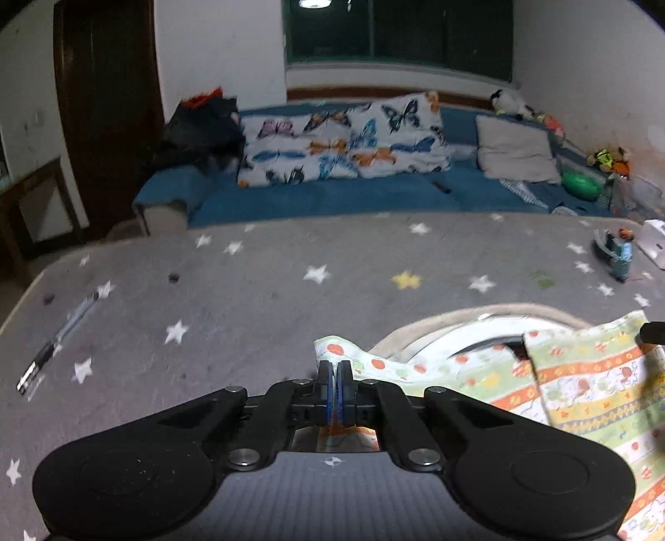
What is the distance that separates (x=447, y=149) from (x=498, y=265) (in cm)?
156.5

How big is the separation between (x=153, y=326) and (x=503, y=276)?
337 millimetres

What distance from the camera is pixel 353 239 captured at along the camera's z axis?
336mm

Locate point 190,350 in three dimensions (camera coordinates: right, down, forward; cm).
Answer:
(-11.1, 4.4, 21.7)

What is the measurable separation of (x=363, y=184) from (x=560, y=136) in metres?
1.671

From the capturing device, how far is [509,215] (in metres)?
0.393

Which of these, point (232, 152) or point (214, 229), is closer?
point (214, 229)

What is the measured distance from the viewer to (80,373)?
192 mm

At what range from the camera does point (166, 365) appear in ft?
0.673

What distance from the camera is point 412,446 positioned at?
64 mm

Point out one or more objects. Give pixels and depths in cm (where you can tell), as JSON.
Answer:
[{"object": "grey star-patterned table cover", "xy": [249, 300], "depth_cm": 26.2}, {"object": "pen", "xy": [58, 339]}]

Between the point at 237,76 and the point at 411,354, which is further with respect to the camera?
the point at 237,76

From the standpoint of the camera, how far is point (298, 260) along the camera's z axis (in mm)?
309

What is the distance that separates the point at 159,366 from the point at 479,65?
3082 millimetres

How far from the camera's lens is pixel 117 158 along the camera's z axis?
155.6 centimetres

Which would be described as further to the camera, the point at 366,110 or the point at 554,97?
the point at 554,97

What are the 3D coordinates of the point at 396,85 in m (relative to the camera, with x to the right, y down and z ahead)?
(0.459, -1.548, 1.892)

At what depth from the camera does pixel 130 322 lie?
0.790 feet
